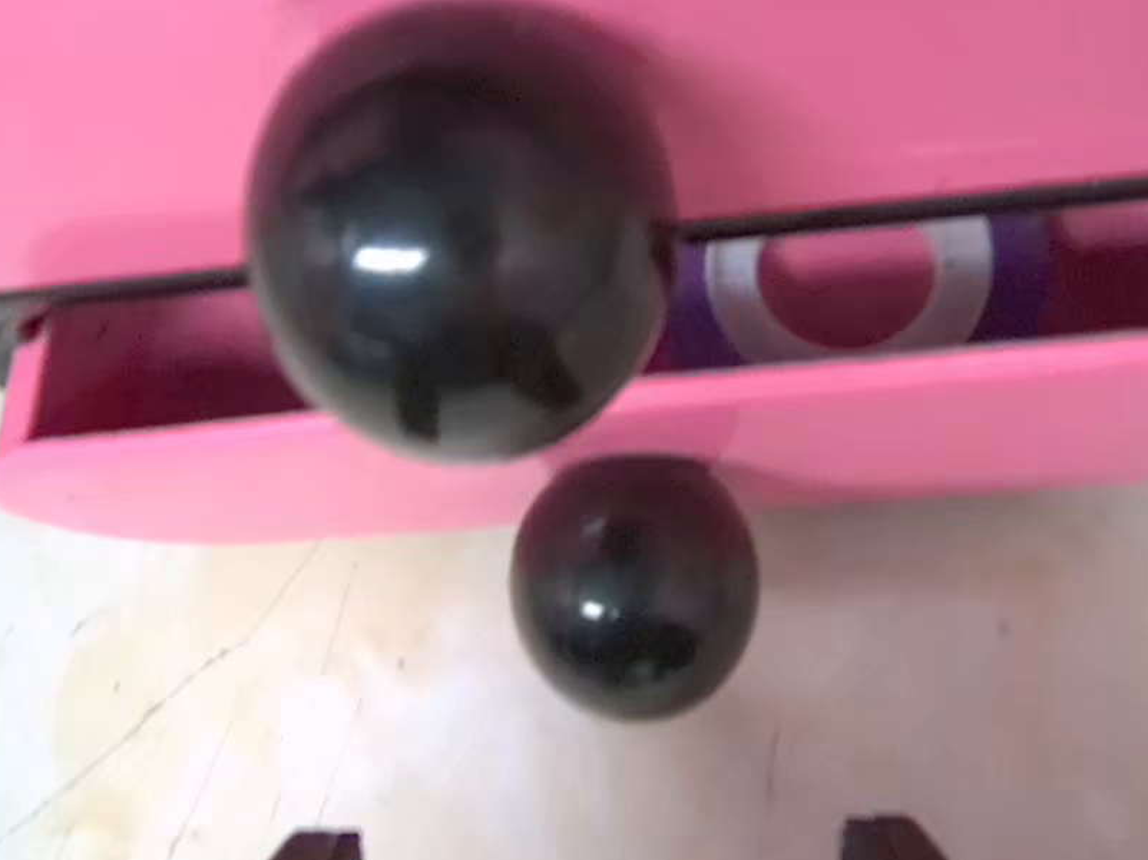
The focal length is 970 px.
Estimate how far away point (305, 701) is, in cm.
16.3
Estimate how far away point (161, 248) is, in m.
0.093
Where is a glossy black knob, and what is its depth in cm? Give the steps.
Location: (680, 612)
Endpoints: (512, 588), (758, 588)
Size in pixels = 758 - 512 = 246 px
True size ≈ 2.7 cm
Depth = focal length * true size / size in pixels = 970 * 2.7 / 246 = 10.6 cm
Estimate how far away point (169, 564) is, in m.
0.178
